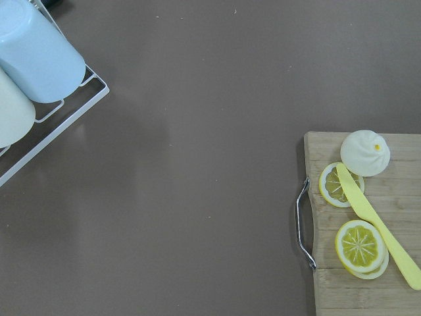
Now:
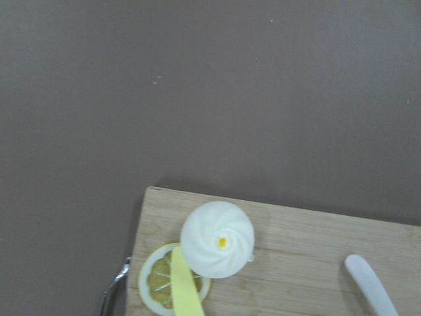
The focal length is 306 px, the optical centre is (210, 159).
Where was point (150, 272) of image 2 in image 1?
[325, 181]
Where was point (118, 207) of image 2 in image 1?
[287, 150]
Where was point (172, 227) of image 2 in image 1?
[330, 154]
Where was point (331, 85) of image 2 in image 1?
[399, 59]
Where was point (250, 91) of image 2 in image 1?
[351, 68]
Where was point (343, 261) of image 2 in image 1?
out of view
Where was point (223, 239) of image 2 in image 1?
[377, 145]
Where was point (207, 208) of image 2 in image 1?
[358, 132]
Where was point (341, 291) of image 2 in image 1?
out of view
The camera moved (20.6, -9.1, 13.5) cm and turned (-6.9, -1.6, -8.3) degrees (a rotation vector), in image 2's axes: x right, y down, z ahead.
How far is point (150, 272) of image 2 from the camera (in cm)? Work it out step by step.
In image 1: (325, 181)
Lens distortion: small
Without the rotation = (325, 181) rotated by (6.9, 1.6, 8.3) degrees = (333, 161)
Disparity in x = 333 − 150 = 183 px
Pixels from centre = 333 − 210 = 123 px
Depth = (focal length × move right − pixels from centre × move ahead) / disparity = (306 × 20.6 − 123 × 13.5) / 183 = (6303.6 − 1660.5) / 183 = 4643.1 / 183 = 25.4 cm
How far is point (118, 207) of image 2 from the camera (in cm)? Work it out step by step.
In image 1: (287, 150)
Lens distortion: small
Without the rotation = (287, 150) rotated by (6.9, 1.6, 8.3) degrees = (300, 125)
Disparity in x = 300 − 118 = 182 px
Pixels from centre = 300 − 210 = 90 px
Depth = (focal length × move right − pixels from centre × move ahead) / disparity = (306 × 20.6 − 90 × 13.5) / 182 = (6303.6 − 1215) / 182 = 5088.6 / 182 = 28.0 cm
